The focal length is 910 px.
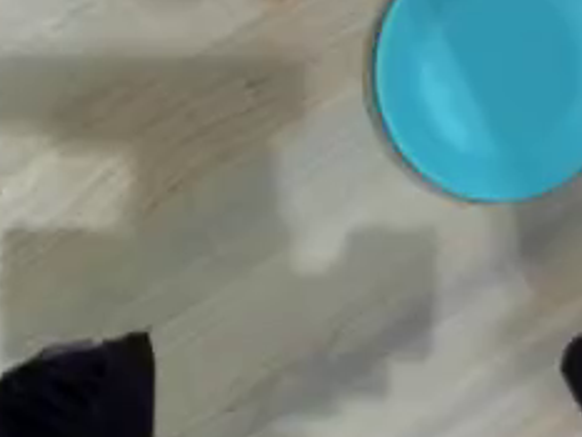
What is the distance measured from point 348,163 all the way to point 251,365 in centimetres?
9.9

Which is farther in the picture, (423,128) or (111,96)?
(423,128)

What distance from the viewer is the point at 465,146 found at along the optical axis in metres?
0.419

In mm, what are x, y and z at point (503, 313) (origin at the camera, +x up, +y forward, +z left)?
(-44, 433, -96)

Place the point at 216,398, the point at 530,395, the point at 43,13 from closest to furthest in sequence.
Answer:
1. the point at 43,13
2. the point at 216,398
3. the point at 530,395

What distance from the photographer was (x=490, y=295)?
432 millimetres

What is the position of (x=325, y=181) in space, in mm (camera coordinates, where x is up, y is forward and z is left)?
(16, 410, -14)

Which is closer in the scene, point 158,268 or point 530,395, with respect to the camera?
point 158,268

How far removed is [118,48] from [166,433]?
169 mm

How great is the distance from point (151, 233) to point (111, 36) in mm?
85

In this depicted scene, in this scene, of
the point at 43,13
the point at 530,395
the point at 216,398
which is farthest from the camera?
the point at 530,395

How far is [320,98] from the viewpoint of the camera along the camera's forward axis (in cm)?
40.8

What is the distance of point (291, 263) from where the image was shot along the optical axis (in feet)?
1.338

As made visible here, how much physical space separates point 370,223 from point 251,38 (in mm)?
97

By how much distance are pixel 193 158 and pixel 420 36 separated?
0.364 ft

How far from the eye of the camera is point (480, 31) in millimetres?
420

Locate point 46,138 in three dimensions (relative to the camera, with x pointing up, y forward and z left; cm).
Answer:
(3.4, 37.9, 10.4)

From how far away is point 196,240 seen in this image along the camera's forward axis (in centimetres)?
39.7

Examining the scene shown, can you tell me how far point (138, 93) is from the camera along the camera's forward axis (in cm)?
38.8

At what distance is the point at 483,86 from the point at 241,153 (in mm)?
110

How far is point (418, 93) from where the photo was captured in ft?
1.354

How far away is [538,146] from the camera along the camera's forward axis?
0.427 meters
